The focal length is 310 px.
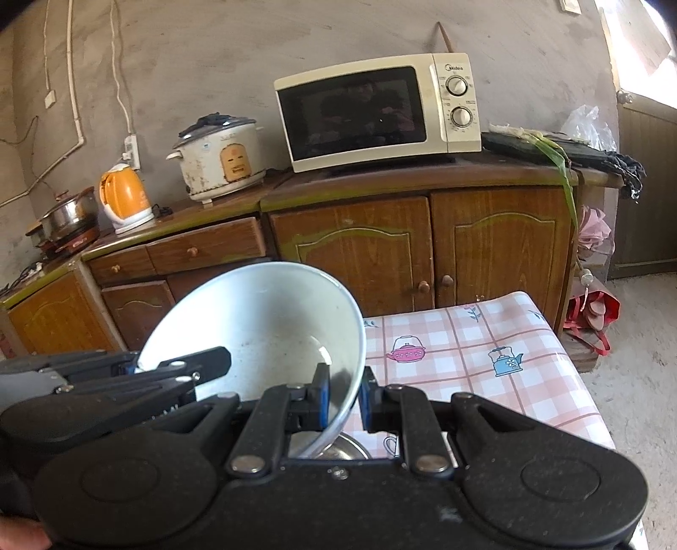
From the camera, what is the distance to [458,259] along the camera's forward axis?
706 millimetres

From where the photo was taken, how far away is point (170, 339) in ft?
0.514

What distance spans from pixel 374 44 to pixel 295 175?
569mm

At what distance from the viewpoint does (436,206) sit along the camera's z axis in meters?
0.649

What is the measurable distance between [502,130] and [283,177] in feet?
2.208

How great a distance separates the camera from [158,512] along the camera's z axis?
38mm

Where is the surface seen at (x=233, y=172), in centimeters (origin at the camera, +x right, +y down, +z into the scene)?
(-31.1, -36.5, 83.5)

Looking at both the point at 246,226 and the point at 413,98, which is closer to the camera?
the point at 413,98

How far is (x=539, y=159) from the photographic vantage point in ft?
1.865

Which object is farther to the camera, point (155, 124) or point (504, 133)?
point (155, 124)

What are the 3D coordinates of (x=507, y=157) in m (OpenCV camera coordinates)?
(0.442, -0.369, 0.686)

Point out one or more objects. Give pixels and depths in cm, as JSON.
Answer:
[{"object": "metal dish", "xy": [347, 448], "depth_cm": 36.9}]

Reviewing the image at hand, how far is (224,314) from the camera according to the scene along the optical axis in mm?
176

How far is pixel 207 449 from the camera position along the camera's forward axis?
62 millimetres

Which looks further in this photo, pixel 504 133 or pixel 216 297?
pixel 504 133

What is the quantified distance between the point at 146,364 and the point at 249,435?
0.371ft

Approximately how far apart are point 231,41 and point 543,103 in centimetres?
121.0

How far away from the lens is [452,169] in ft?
2.050
